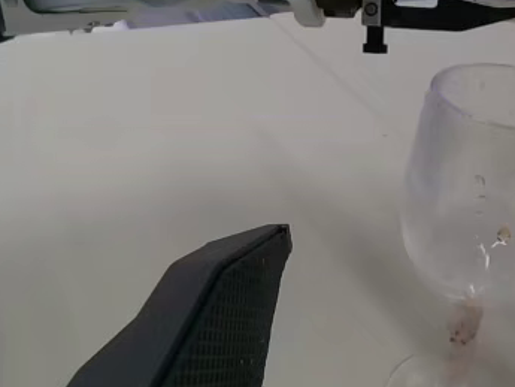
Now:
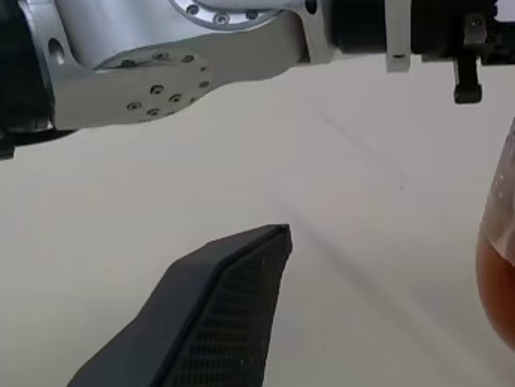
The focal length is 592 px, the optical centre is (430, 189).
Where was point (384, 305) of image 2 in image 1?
[351, 244]
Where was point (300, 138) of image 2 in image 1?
[299, 82]
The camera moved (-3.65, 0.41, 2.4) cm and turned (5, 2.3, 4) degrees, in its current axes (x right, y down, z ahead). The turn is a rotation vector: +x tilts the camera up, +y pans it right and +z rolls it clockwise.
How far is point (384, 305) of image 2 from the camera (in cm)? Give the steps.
In image 1: (351, 244)
Lens distortion: small
Without the rotation = (351, 244) rotated by (-5, -2.3, -4) degrees = (331, 303)
Disparity in x = 331 - 384 = -53 px
Pixels from centre = 331 - 430 = -99 px
Depth = (focal length × move right - pixels from centre × move ahead) / disparity = (592 × (-3.65) - (-99) × 2.4) / (-53) = (-2160.8 - (-237.6)) / (-53) = -1923.2 / (-53) = 36.3 cm
